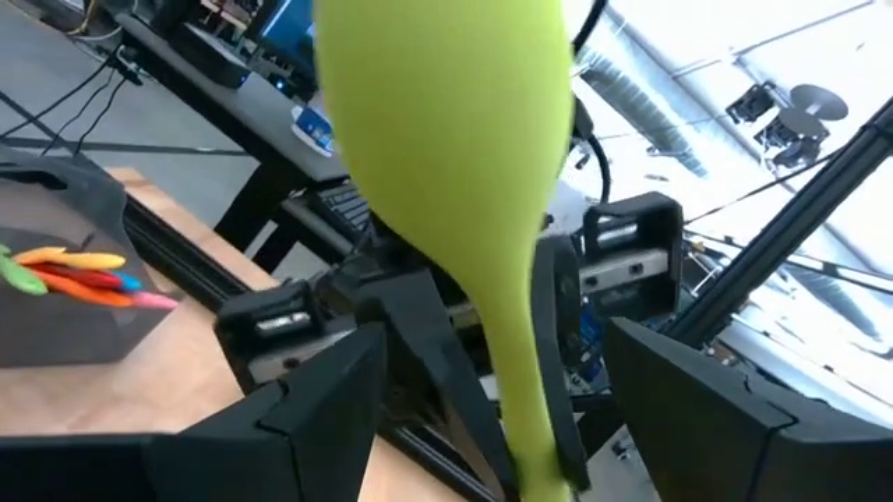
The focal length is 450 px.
From the camera's view, which of the two is not the leftmost: the slim lime-green plastic spoon at (x=444, y=71) or the green spoon at (x=17, y=274)?
(A) the green spoon
(B) the slim lime-green plastic spoon
Answer:
B
Starting at the green spoon at (x=17, y=274) and applying the offset to the slim lime-green plastic spoon at (x=444, y=71) twice, on which side of the slim lime-green plastic spoon at (x=444, y=71) do you land, left or right?
(A) left
(B) right
Answer:
B
A rope from the camera is just long enough to reach the slim lime-green plastic spoon at (x=444, y=71). Would it reach the green spoon at (x=17, y=274) too?
(A) yes
(B) no
Answer:
B
